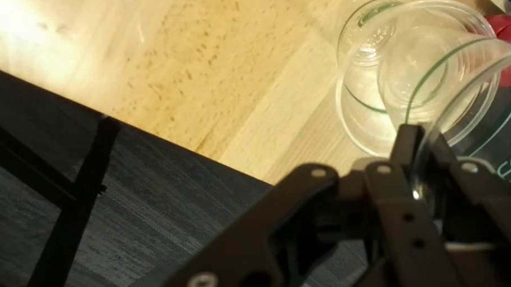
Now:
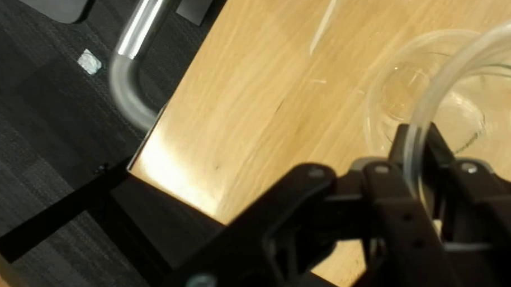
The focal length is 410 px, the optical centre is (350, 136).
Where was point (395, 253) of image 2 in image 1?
on the gripper
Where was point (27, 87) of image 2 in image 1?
out of view
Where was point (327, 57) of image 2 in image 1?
out of view
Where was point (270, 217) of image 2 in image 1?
on the gripper
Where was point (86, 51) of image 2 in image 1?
out of view
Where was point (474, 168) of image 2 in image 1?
on the gripper
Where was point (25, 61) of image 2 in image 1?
out of view
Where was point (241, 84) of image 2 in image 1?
out of view
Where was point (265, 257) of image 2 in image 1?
on the gripper
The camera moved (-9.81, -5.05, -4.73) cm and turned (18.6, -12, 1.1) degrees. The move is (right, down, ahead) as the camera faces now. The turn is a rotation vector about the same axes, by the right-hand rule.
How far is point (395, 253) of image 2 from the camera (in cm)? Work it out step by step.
Same point in image 1: it moves with the camera, so can't triangulate
Depth by eye ≈ 8.4 cm
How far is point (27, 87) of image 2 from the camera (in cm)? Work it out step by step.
Same point in image 1: out of view, so can't triangulate
Depth by eye ≈ 110.9 cm
